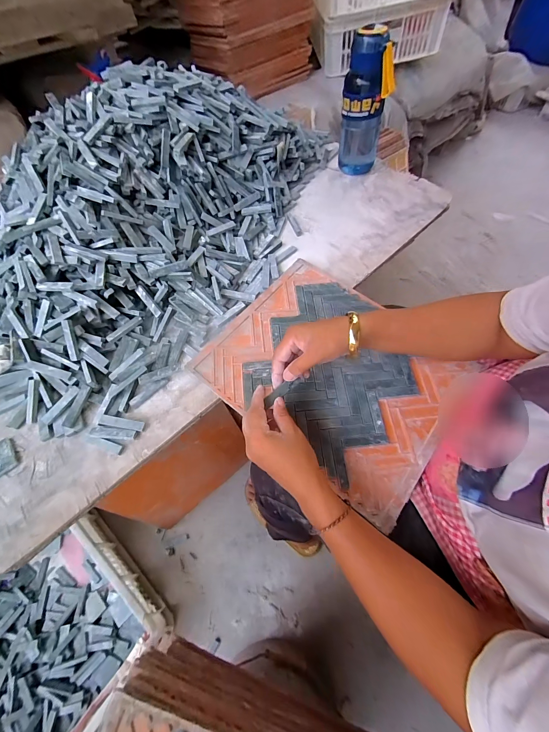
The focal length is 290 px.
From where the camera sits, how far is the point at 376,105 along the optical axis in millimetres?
558

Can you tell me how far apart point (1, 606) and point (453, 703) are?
34.13 inches

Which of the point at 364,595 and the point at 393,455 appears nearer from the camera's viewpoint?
the point at 364,595

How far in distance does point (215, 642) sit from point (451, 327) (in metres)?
0.740

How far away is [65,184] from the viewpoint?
1.536 feet

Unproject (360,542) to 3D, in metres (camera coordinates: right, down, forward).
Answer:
(0.085, 0.174, 0.289)

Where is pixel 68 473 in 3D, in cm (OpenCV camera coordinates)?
(-27.6, 14.4, 39.3)

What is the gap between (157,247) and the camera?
19.84 inches

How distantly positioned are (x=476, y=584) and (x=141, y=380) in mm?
477

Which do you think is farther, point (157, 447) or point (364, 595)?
point (157, 447)

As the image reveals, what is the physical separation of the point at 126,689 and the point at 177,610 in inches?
16.41

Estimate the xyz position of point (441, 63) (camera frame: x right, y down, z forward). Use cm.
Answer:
(63.0, -114.1, 110.9)

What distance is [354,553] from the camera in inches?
11.16

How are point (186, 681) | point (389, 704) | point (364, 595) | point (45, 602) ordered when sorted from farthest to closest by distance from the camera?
point (45, 602), point (389, 704), point (186, 681), point (364, 595)

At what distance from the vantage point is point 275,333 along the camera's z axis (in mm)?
474

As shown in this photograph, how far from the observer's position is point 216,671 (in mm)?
341

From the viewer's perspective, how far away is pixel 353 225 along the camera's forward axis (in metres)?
0.597

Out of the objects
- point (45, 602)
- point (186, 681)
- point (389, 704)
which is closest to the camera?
point (186, 681)

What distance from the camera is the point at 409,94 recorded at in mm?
1052

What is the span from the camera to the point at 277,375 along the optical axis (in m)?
0.378

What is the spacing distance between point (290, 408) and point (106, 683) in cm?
64.0

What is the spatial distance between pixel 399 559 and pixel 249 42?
4.153ft

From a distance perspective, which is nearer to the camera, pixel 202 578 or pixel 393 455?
pixel 393 455
